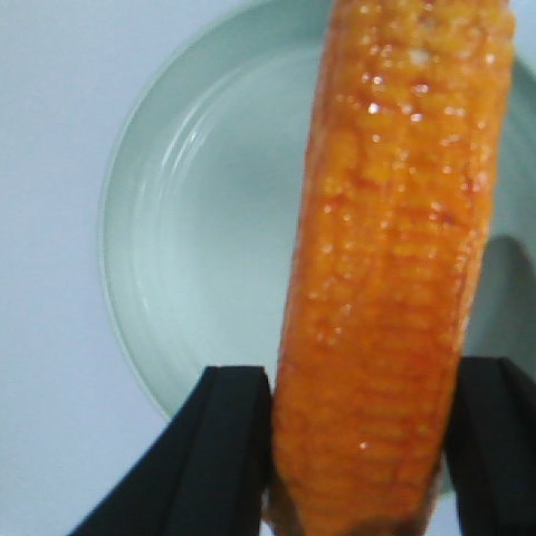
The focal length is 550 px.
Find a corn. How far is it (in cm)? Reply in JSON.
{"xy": [415, 80], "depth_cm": 9.1}
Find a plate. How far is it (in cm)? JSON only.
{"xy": [202, 192], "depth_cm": 23.8}
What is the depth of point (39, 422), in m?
0.281
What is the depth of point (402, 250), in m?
0.092
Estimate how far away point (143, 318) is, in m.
0.234
